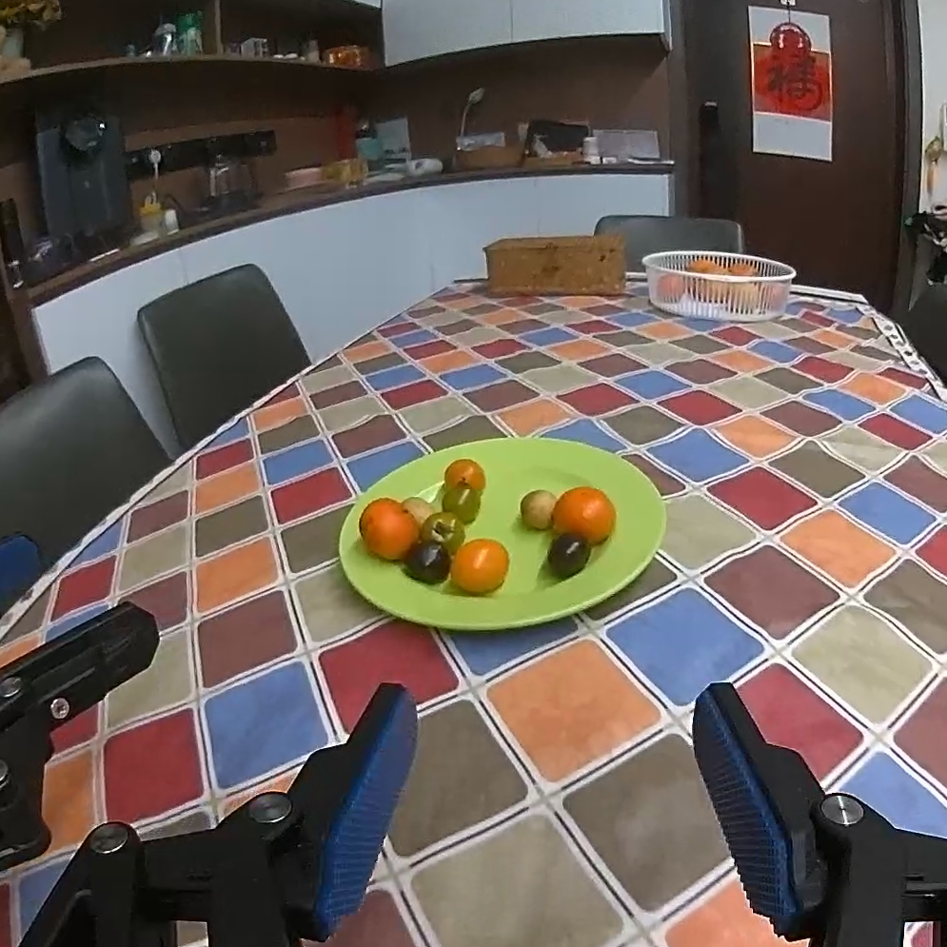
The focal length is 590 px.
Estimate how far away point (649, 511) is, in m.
0.389
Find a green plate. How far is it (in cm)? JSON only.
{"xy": [517, 466], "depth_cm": 46.3}
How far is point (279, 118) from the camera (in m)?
1.521
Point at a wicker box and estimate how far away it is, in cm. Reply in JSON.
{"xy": [522, 264], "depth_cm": 98.3}
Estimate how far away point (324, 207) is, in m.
1.356
